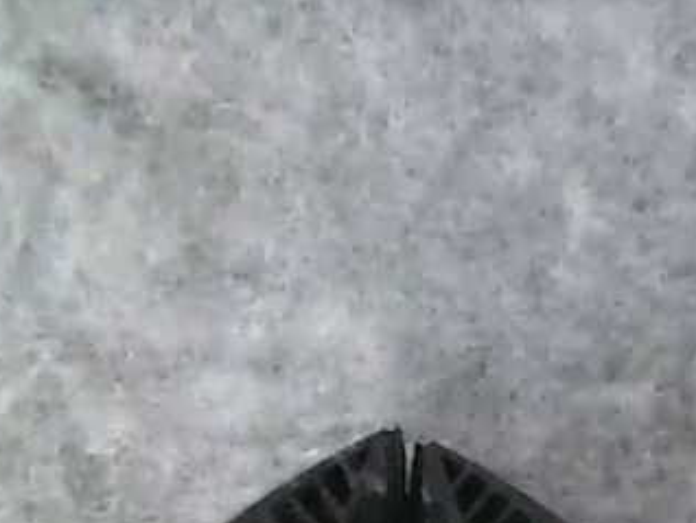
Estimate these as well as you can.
The spot at pixel x=276, y=408 lies at roughly 14 cm from the camera.
The camera sees the spot at pixel x=184, y=384 at a depth of 14 cm.
The distance between the lens and the spot at pixel x=31, y=108 is 15 cm.
The distance from the camera to the spot at pixel x=270, y=95 comes out to 14 cm.
